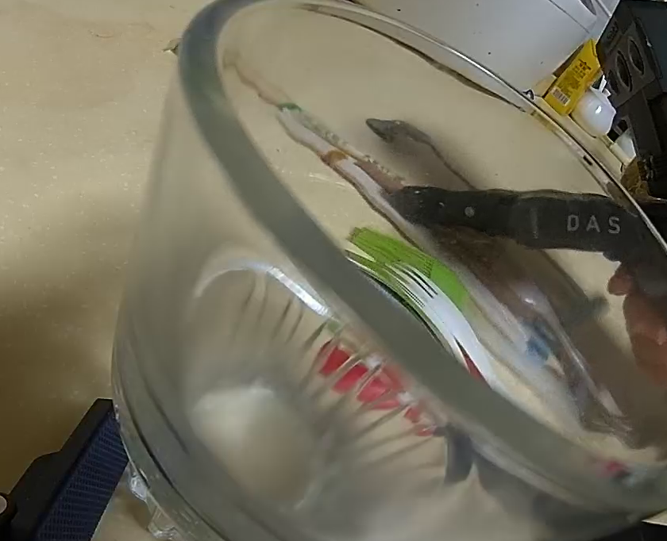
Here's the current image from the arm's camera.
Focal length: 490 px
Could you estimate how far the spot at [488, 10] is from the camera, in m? about 0.394 m
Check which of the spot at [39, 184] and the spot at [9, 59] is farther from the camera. the spot at [9, 59]
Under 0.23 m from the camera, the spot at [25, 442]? yes
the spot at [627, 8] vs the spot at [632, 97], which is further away the spot at [632, 97]
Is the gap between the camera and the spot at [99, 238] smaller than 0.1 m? no
